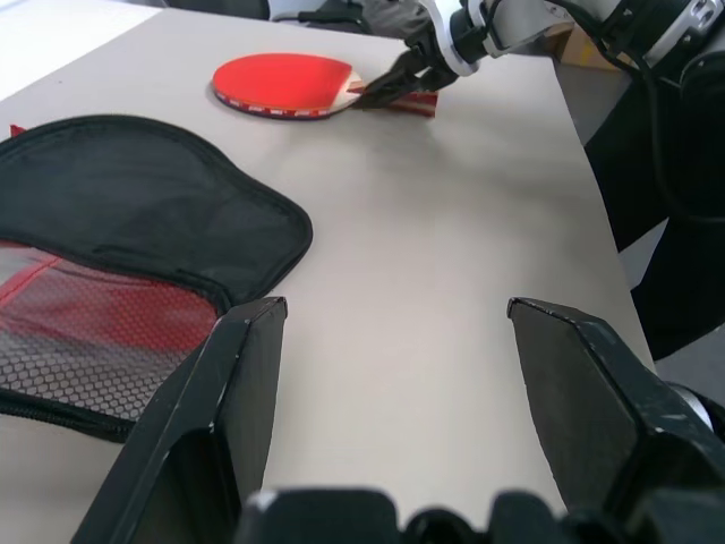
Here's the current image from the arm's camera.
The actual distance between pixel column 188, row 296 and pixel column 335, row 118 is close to 10.6 in.
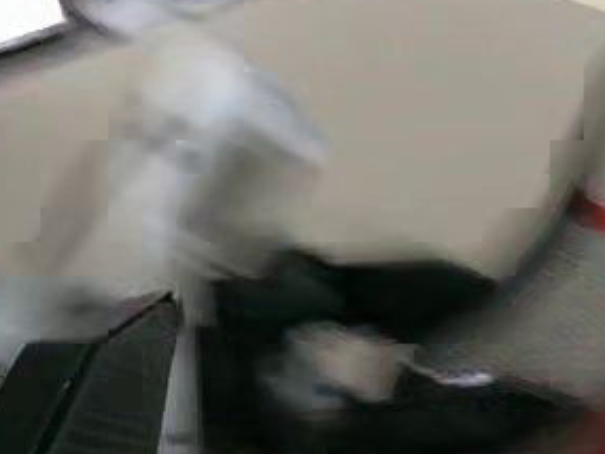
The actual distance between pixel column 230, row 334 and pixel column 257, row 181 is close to 1.6 in.
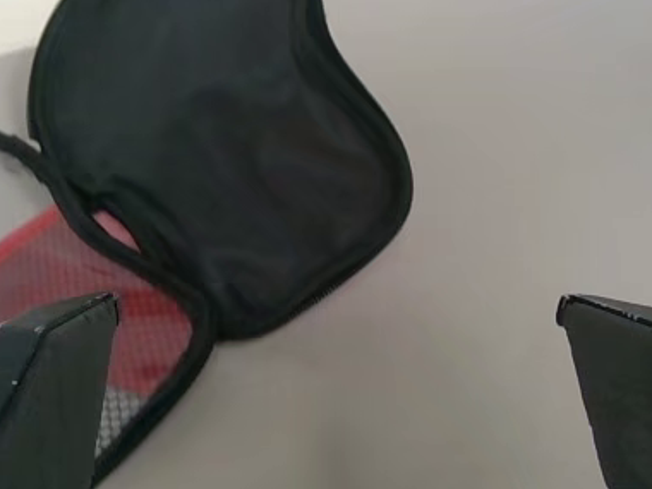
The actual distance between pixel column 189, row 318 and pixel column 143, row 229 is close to 2.0 in.
